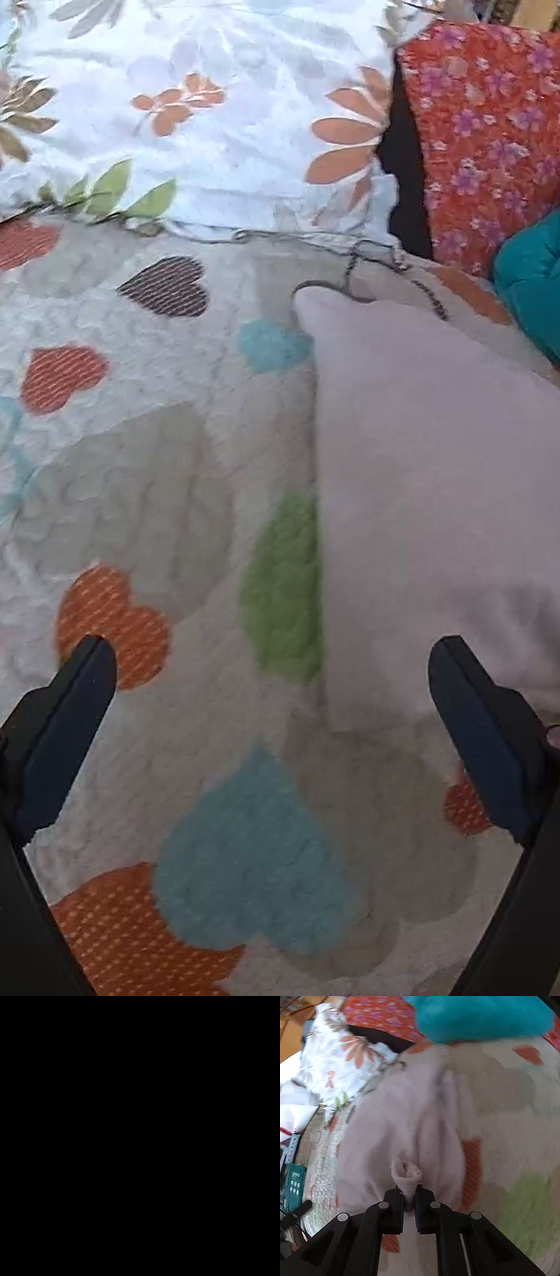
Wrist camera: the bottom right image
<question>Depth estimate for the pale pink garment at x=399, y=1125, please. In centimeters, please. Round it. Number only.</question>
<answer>19</answer>
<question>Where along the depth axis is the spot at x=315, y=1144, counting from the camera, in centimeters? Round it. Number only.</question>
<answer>54</answer>
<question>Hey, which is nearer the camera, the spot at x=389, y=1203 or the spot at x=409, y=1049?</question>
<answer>spot at x=389, y=1203</answer>
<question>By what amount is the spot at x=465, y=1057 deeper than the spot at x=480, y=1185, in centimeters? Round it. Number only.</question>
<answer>9</answer>
